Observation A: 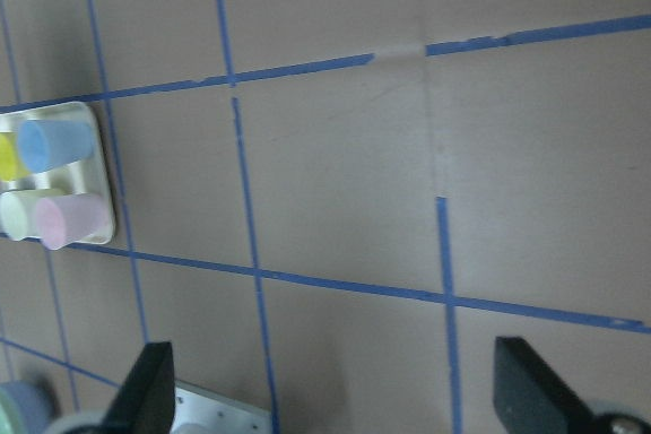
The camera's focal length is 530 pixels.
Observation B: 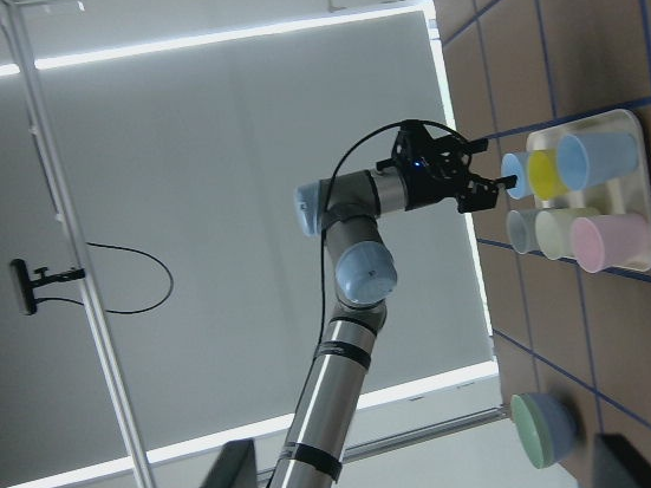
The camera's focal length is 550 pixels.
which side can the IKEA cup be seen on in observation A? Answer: left
